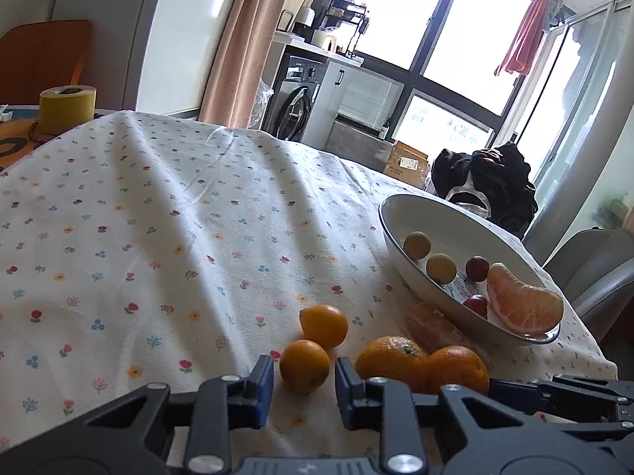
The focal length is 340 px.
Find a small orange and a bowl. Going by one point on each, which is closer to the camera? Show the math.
Small orange: at (303, 362), depth ~ 15.7 cm
Bowl: at (458, 234), depth ~ 35.0 cm
Compare the depths: 15.7 < 35.0
Answer: small orange
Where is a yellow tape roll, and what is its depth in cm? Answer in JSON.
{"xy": [67, 106], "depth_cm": 29.0}
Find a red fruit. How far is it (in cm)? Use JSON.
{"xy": [478, 302], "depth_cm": 24.2}
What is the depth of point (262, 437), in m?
0.14
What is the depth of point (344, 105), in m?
2.56
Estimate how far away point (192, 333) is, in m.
0.17
